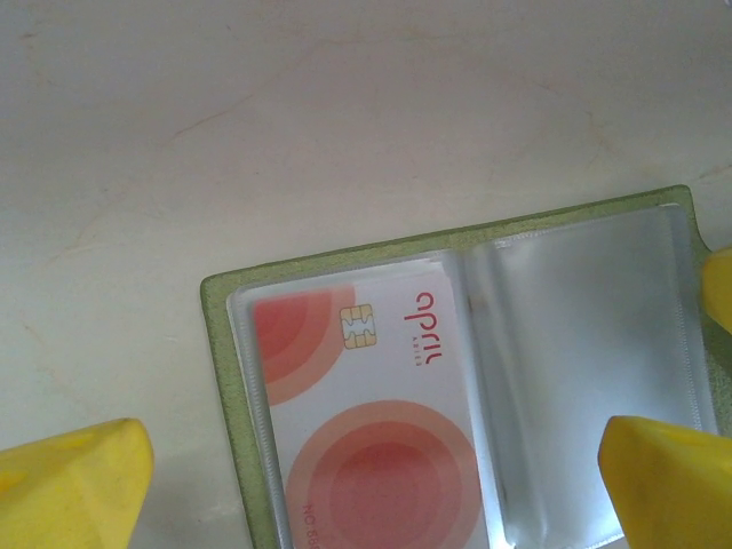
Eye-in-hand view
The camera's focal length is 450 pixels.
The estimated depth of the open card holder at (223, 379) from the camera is 5.0 in.
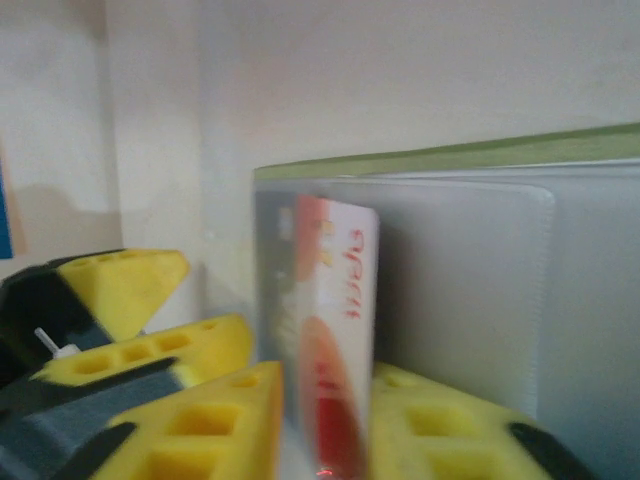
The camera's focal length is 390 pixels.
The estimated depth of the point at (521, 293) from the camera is 2.8 in.
